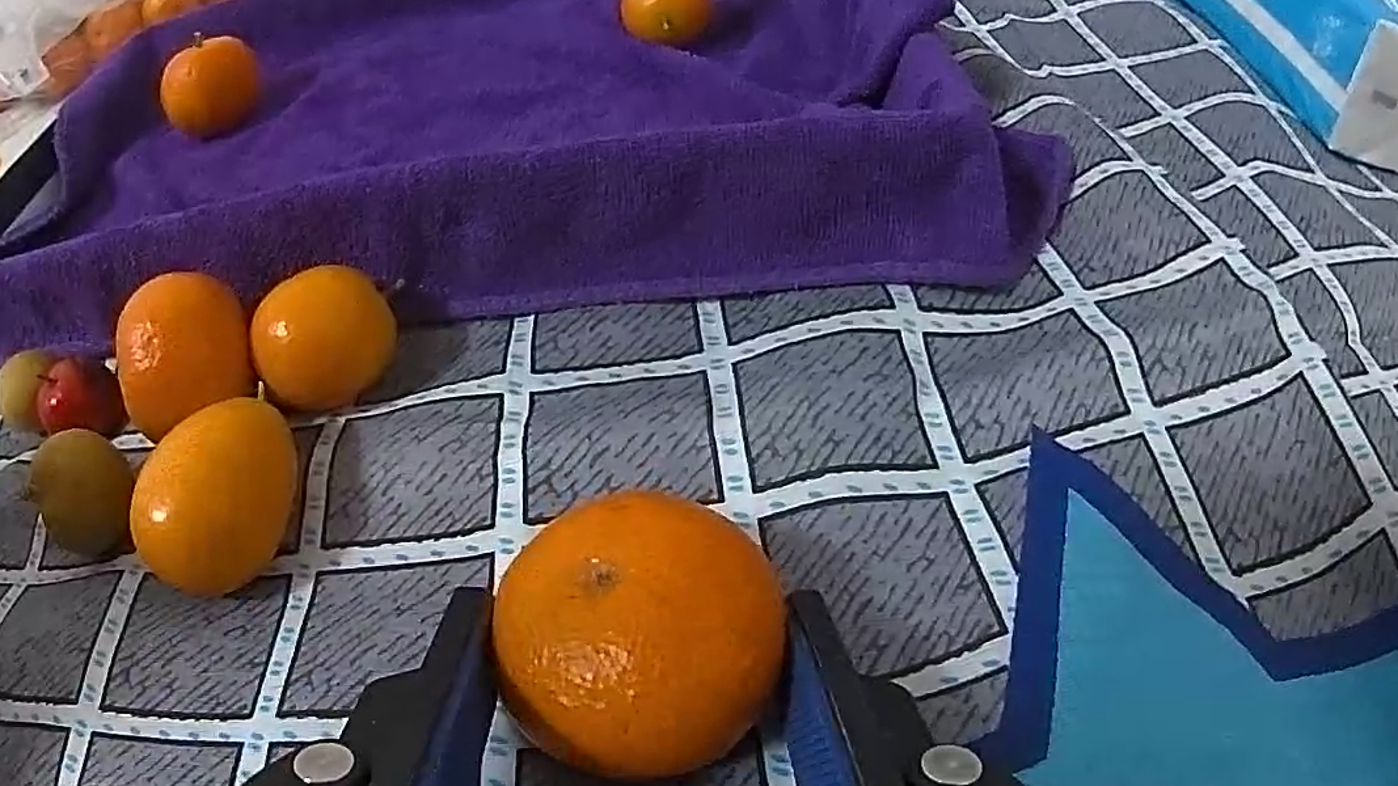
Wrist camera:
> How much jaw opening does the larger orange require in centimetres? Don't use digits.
four centimetres
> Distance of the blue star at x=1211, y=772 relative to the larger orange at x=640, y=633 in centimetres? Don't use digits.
nine centimetres
